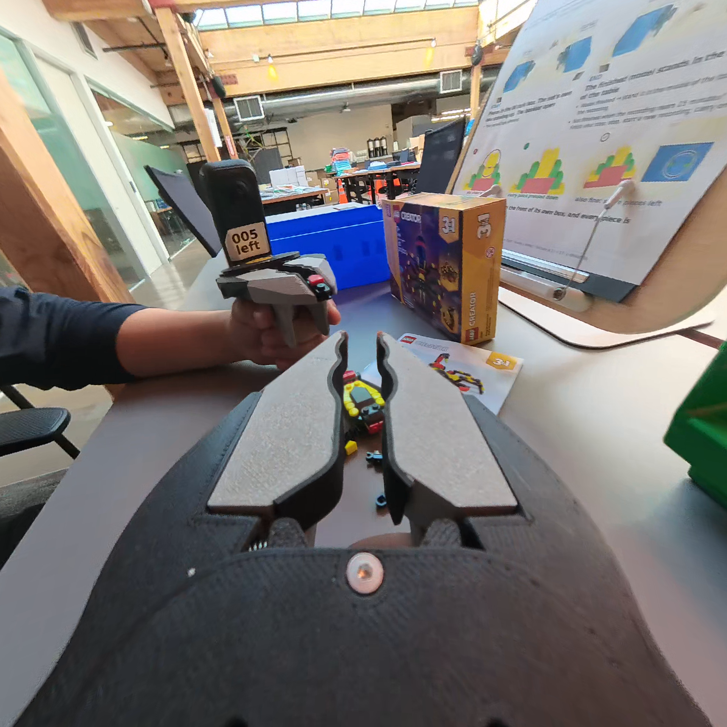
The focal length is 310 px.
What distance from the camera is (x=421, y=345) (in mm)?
343

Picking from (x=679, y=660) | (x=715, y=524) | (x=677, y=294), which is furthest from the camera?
(x=677, y=294)

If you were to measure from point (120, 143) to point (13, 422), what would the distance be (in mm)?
6267

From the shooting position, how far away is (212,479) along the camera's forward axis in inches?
2.71

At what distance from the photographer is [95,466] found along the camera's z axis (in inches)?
10.24

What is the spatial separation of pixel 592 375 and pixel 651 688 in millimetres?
285

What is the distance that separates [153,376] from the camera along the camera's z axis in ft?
1.21

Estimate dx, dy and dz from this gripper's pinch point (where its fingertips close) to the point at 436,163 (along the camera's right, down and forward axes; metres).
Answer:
(0.366, -0.988, 1.377)

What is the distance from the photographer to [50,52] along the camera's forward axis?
10.644 feet

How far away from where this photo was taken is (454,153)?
1.38 meters

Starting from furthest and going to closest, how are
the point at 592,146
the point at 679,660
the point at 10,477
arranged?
the point at 10,477 → the point at 592,146 → the point at 679,660

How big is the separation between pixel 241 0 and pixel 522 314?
563.4 cm

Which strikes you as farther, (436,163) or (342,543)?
(436,163)

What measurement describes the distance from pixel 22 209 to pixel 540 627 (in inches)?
51.01

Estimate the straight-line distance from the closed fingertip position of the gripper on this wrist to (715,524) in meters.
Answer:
0.21

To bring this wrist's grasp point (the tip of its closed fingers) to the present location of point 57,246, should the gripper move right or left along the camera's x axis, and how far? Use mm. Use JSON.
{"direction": "left", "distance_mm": 874}

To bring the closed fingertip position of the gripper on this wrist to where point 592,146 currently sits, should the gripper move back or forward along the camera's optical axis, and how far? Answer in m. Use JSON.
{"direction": "forward", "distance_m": 0.112}

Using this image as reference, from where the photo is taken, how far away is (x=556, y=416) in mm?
239

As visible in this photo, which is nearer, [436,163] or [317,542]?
[317,542]

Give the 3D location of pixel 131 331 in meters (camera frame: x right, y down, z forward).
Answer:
(-0.259, -0.036, 0.340)

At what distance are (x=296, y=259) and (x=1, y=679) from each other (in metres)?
0.30

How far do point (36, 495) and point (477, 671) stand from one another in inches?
70.55

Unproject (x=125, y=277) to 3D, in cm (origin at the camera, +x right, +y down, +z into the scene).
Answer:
(-314.3, -113.3, 402.8)

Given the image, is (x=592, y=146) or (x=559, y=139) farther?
(x=559, y=139)

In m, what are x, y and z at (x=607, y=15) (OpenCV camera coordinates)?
(0.217, -0.309, 0.271)

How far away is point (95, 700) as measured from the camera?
0.124 ft

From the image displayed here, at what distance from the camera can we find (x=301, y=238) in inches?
18.85
